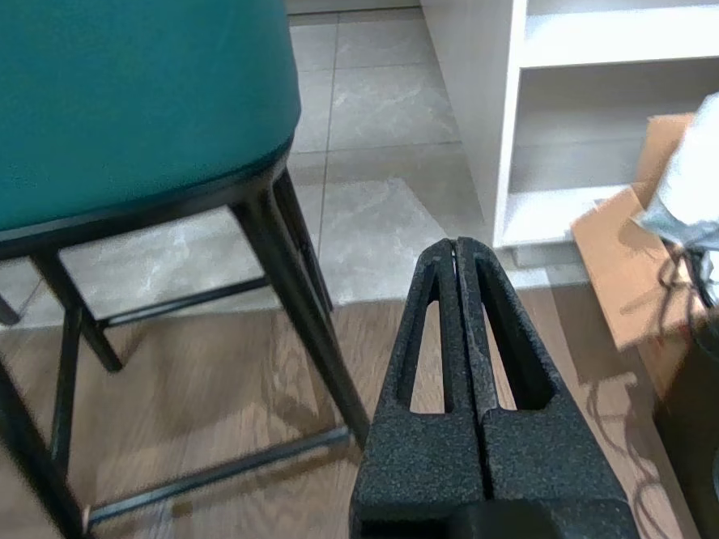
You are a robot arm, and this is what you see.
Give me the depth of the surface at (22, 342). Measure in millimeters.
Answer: 1063 millimeters from the camera.
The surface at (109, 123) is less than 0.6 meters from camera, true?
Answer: Yes
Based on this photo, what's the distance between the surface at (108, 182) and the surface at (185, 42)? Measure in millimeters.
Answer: Looks like 111 millimeters.
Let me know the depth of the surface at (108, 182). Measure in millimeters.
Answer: It's about 365 millimeters away.
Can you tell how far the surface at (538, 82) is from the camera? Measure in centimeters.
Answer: Depth: 109.6 centimeters.
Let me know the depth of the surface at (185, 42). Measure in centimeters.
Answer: The surface at (185, 42) sits about 31.6 centimeters away.
